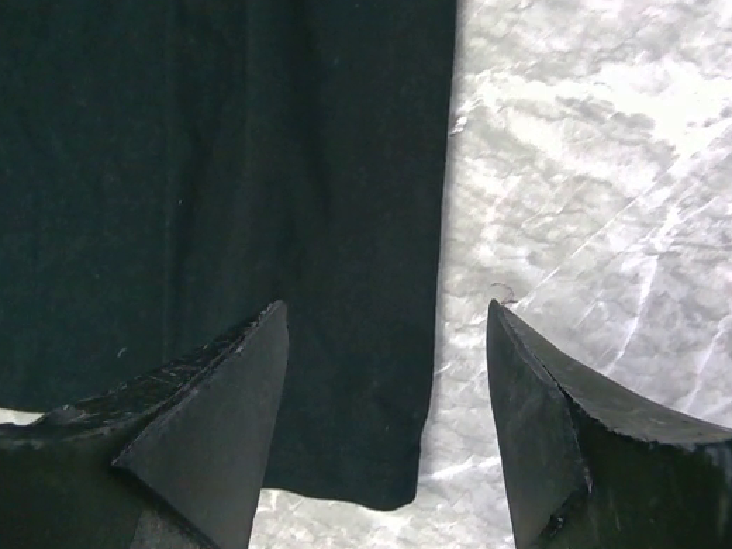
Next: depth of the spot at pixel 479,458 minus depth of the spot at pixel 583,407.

6.5in

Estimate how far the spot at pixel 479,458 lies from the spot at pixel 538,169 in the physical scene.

5.0in

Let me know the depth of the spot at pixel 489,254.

8.8in

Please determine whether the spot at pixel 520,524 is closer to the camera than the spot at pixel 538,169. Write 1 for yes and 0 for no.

1

